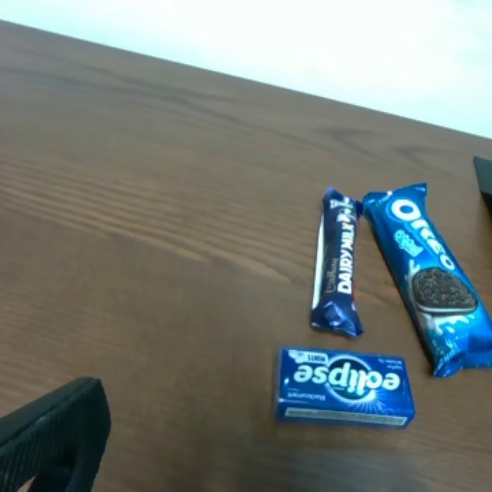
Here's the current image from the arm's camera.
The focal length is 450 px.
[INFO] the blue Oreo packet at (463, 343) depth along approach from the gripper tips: 5.8 inches
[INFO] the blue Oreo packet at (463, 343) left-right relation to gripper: right
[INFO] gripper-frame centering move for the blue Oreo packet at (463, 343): 3.8 inches to the right / 3.9 inches down
